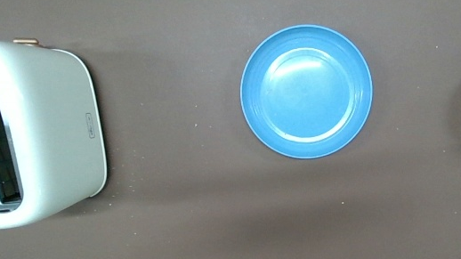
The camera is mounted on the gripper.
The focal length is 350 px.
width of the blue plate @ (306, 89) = 19.7 centimeters
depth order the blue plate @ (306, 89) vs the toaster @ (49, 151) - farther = The blue plate
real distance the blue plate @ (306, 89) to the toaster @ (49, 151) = 35.5 centimeters
